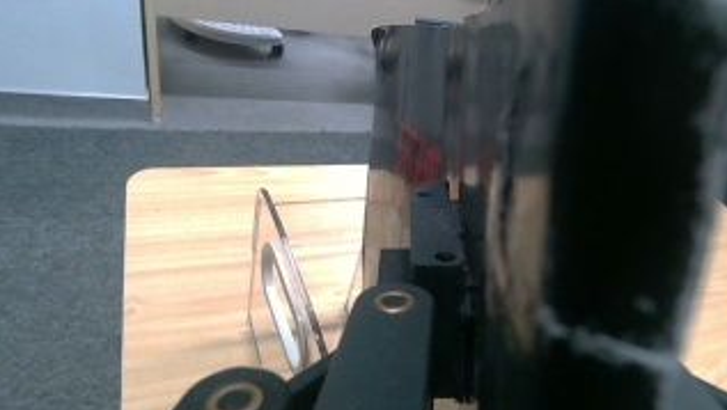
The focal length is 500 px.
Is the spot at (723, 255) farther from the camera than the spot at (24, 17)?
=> no
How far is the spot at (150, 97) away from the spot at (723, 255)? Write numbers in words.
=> one hundred fifty centimetres
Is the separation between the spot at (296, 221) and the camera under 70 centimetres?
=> yes
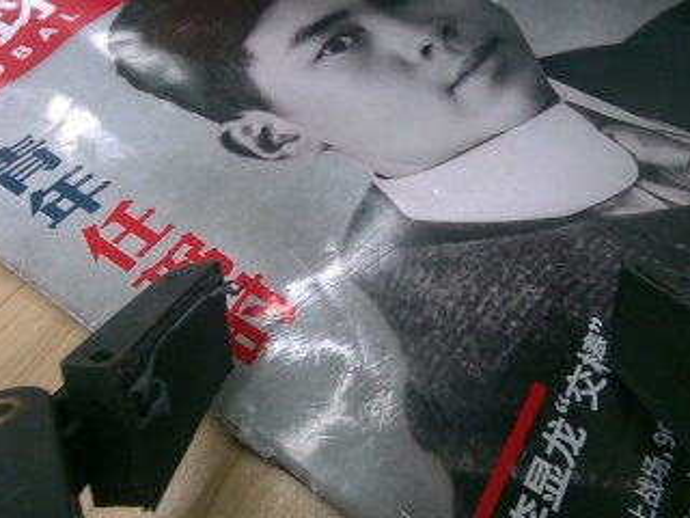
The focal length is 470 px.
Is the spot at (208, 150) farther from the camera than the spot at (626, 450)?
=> yes
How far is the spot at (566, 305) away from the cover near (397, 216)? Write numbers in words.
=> four centimetres
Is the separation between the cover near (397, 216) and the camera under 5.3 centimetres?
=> no
